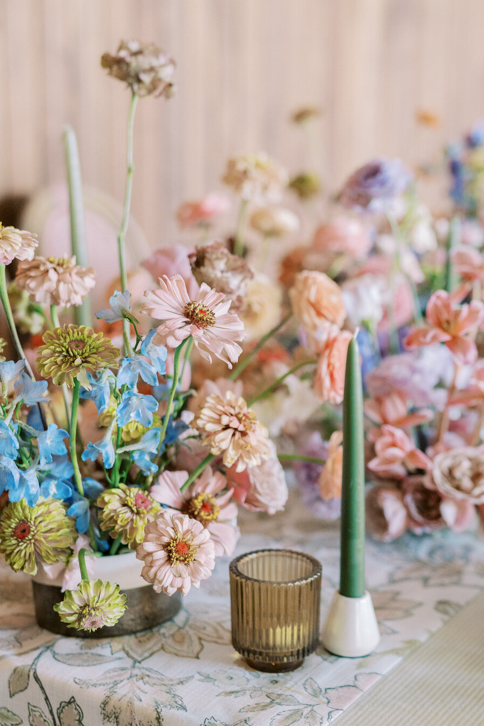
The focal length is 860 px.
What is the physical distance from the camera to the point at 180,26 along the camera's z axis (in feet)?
4.87

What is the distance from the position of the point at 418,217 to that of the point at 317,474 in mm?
417

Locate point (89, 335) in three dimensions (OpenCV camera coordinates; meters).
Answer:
(-0.10, -0.02, 0.58)

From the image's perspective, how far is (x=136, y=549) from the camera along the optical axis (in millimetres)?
603

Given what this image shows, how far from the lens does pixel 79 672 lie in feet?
2.06

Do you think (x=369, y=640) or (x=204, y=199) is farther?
(x=204, y=199)

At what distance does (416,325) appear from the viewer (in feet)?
3.33

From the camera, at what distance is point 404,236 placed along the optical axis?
1.18 m

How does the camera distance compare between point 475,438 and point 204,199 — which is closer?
point 475,438

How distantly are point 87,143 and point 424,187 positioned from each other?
1349mm

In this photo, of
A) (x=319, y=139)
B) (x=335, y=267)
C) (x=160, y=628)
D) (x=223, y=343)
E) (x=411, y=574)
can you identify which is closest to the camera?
(x=223, y=343)

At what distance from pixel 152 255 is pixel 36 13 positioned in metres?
0.62

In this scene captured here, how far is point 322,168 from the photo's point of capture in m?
1.93

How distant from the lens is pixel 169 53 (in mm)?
1456

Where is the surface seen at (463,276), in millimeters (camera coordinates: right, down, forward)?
(232, -91, 904)

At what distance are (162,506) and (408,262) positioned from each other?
58 centimetres

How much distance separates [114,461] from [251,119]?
1.21m

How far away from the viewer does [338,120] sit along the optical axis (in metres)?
2.00

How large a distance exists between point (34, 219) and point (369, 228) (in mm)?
451

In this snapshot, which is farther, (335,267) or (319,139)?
(319,139)

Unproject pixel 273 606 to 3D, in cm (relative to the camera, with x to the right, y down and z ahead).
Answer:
(2, 18, 63)

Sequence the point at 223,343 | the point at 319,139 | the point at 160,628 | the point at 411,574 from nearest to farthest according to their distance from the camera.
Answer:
1. the point at 223,343
2. the point at 160,628
3. the point at 411,574
4. the point at 319,139

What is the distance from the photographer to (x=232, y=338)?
585 millimetres
